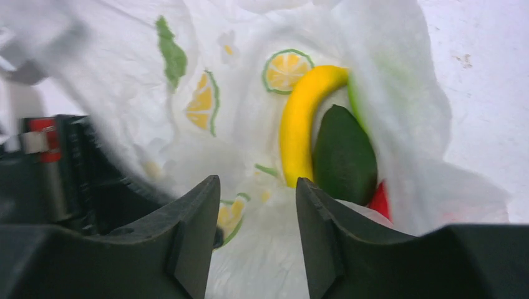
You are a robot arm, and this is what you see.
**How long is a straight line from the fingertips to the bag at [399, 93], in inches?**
8.1

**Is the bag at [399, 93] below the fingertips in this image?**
no

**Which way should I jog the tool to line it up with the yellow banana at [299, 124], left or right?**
right

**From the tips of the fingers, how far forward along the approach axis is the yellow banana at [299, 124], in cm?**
11.4

